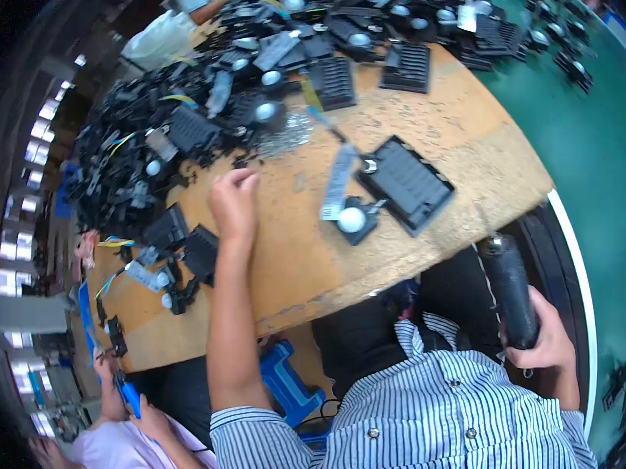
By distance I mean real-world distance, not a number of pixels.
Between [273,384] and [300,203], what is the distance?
85.0 centimetres

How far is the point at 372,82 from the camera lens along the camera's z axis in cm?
29.4

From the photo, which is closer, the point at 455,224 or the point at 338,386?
the point at 455,224

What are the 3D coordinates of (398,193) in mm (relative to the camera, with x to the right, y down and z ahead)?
(93, -46, 250)

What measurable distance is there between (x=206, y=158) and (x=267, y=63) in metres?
0.19

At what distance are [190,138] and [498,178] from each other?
1.553 ft

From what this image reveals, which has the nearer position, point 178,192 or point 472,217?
point 472,217

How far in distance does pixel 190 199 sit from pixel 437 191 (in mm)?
395

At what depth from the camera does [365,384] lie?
31.2cm

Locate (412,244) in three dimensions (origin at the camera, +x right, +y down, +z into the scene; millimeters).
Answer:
(112, 12, 256)

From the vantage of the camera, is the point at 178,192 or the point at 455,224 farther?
the point at 178,192

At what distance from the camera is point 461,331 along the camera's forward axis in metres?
0.30

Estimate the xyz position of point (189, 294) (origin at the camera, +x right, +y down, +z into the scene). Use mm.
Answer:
(-195, 92, 334)

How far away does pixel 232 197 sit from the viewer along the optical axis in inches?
11.31

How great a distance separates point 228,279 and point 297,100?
10.95 inches

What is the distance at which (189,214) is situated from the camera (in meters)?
0.39

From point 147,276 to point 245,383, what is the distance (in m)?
0.26

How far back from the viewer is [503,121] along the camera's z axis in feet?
0.73

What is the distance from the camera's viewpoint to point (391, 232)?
0.886 feet

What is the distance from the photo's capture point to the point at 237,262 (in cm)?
27.7

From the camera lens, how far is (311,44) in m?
0.29
